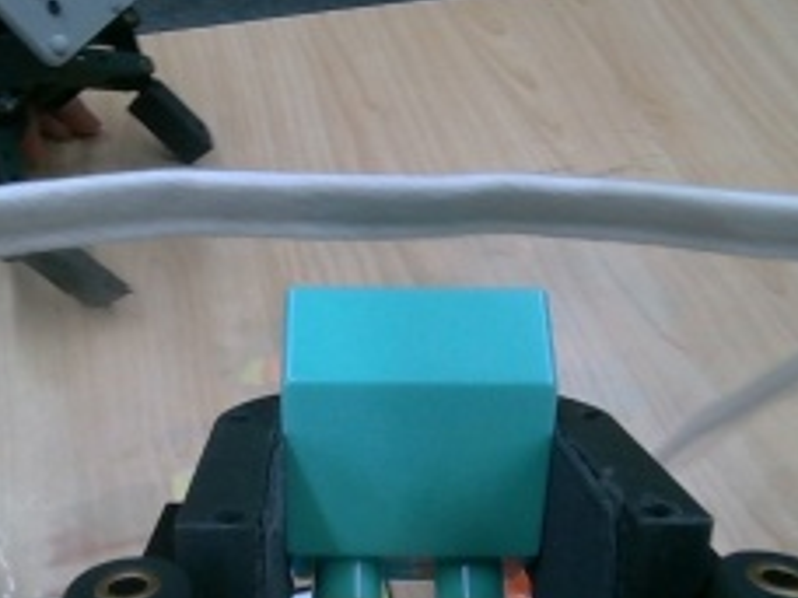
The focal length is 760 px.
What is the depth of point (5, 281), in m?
0.340
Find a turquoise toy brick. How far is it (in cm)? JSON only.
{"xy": [418, 375], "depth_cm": 9.3}
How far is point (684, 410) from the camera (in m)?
0.326
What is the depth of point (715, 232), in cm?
10.5
